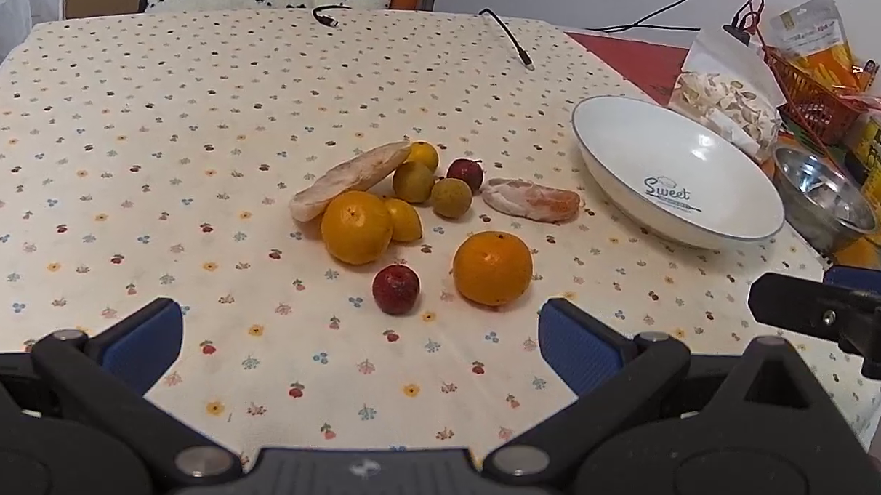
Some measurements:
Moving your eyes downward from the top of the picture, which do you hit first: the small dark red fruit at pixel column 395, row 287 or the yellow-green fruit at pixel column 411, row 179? the yellow-green fruit
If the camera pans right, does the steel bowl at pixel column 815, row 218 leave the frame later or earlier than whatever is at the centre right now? later
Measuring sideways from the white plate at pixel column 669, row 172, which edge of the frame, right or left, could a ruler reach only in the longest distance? left
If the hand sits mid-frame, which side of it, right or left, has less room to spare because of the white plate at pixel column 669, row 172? right
